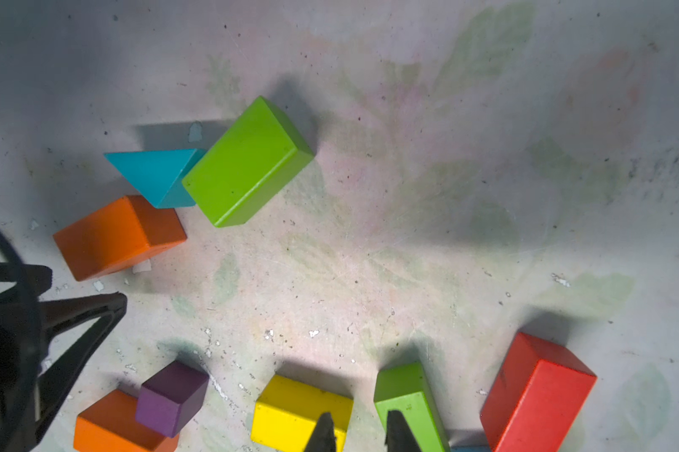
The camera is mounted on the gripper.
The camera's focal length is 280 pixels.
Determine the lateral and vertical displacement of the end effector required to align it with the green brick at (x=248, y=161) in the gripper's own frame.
5.3 cm left and 6.5 cm up
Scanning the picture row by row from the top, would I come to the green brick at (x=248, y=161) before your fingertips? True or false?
true
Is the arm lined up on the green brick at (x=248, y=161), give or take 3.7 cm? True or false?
false
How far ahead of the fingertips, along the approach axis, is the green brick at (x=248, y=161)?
approximately 8.3 cm
